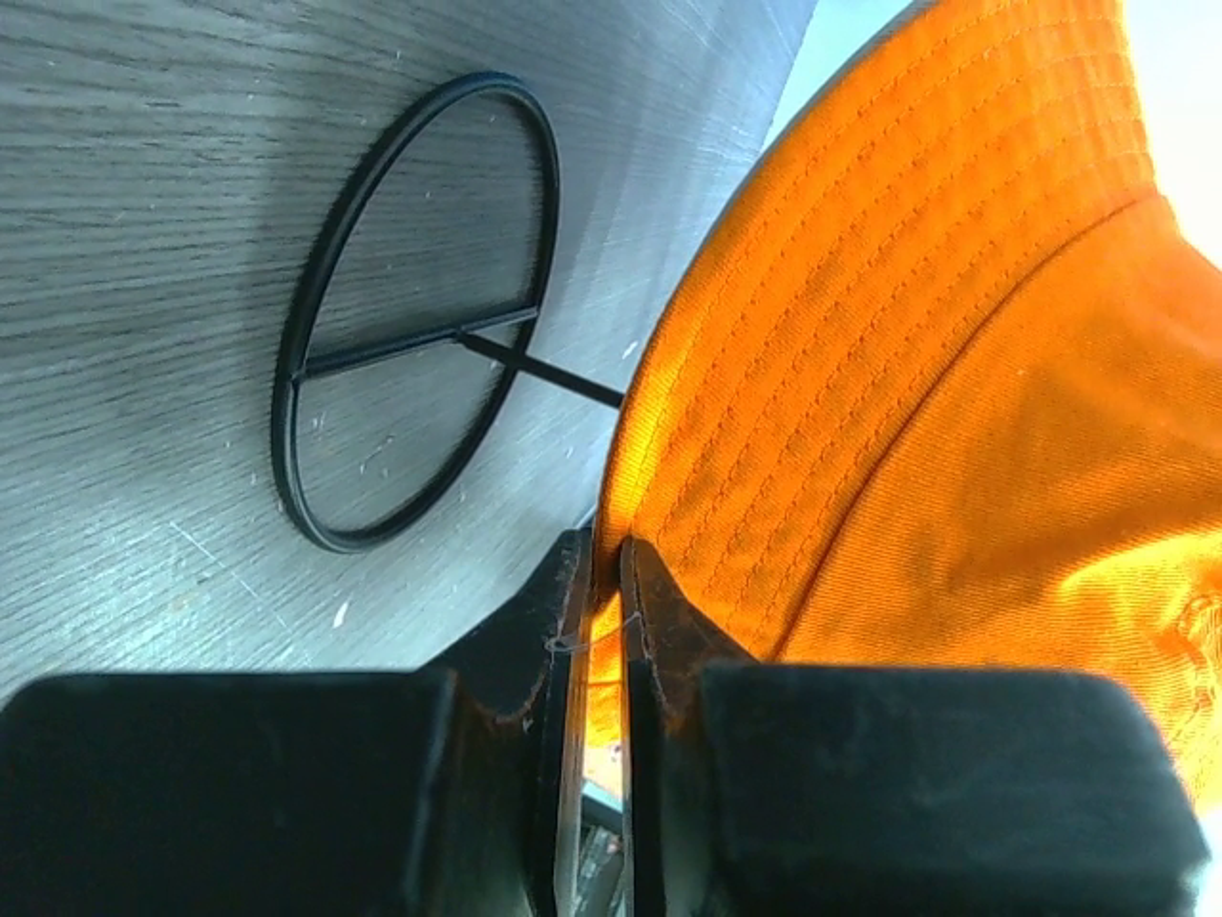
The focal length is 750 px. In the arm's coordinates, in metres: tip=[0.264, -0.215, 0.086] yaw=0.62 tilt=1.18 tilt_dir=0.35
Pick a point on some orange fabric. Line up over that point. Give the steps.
Orange fabric: at (919, 438)
Where the gripper would land: (600, 547)
Gap right in the image: about 0.039 m
Gap up in the image: about 0.017 m
Image right, in the arm's axes = (cos(yaw), sin(yaw)) = (cos(0.62), sin(0.62)) = (0.814, 0.581)
Image up, in the arm's axes = (-sin(yaw), cos(yaw)) = (-0.581, 0.814)
Move = gap right * image right + gap up * image up = 0.039 * (0.814, 0.581) + 0.017 * (-0.581, 0.814) = (0.022, 0.036) m
Goal = tip + move = (0.264, -0.215) + (0.022, 0.036) = (0.286, -0.179) m
Distance to move = sqrt(0.022^2 + 0.036^2) = 0.042 m
Lined up before the move (within 0.02 m)? 0.042 >= 0.02, so no
